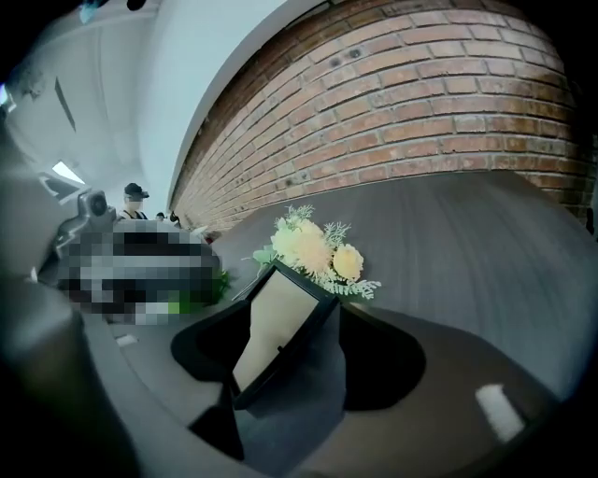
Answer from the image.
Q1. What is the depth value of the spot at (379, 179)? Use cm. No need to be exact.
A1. approximately 44 centimetres

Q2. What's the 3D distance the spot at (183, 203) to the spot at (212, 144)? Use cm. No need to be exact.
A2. approximately 166 centimetres

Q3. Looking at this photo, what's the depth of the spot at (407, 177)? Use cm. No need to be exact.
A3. approximately 37 centimetres

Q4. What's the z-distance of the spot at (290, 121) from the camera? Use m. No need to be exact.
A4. approximately 0.47 metres

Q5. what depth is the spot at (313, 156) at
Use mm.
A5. approximately 521 millimetres

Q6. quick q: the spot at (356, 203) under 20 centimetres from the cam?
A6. nope

